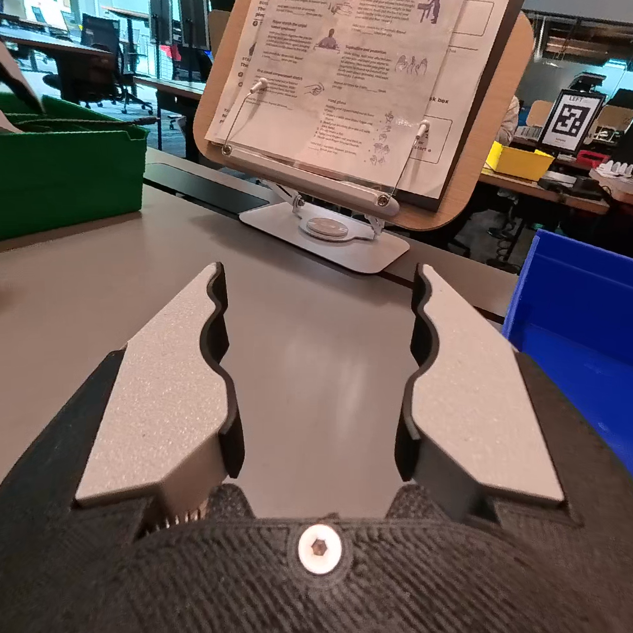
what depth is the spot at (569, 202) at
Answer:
~1303 mm.
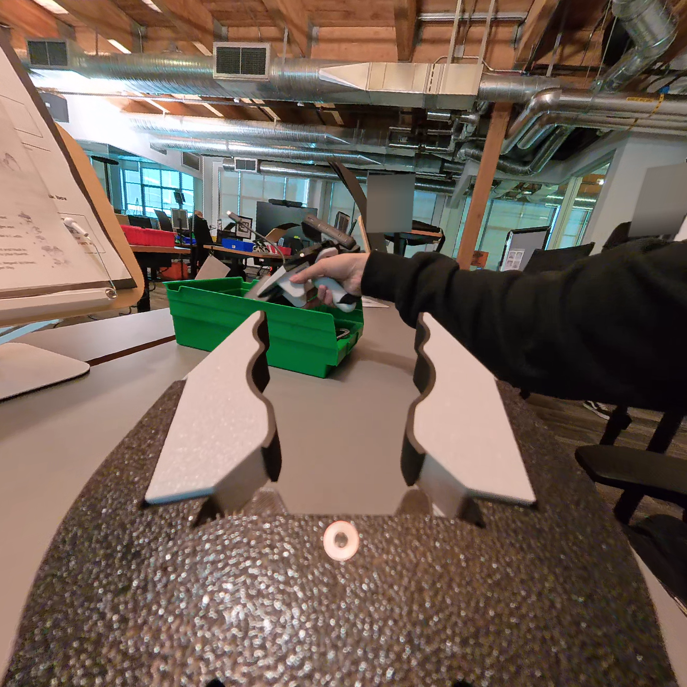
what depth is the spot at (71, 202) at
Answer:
~331 mm.
